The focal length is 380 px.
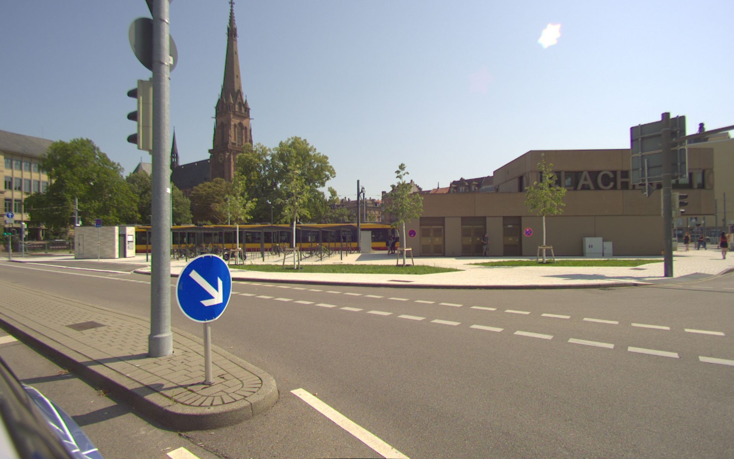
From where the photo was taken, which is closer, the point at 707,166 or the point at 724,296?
the point at 724,296

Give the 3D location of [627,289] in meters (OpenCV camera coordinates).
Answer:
(7.61, 1.71, 10.88)

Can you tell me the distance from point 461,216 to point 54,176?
245 ft

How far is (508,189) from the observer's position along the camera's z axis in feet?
106

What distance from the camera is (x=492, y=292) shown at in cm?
1049

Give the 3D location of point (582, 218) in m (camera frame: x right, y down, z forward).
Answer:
(15.82, -0.67, 27.32)

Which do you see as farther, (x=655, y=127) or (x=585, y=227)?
(x=585, y=227)

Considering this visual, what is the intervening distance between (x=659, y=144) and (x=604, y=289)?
779cm

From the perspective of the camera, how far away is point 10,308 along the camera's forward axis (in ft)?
24.6

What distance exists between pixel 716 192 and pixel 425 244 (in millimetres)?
20783

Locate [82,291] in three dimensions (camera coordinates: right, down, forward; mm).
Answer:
(-8168, 1794, 11160)

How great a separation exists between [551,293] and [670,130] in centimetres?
974

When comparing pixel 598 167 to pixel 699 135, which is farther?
pixel 598 167

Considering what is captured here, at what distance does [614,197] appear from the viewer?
27.3 m

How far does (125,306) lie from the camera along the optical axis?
8372 millimetres

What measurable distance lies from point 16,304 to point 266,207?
65.6 meters

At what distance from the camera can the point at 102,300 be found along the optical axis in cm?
904

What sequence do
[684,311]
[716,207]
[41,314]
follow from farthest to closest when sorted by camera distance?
[716,207]
[684,311]
[41,314]

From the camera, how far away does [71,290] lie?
11.6m

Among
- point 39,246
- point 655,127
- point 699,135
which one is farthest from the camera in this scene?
point 39,246

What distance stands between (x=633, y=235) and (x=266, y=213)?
57489 mm

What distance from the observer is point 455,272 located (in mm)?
16917

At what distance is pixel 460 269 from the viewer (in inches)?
754
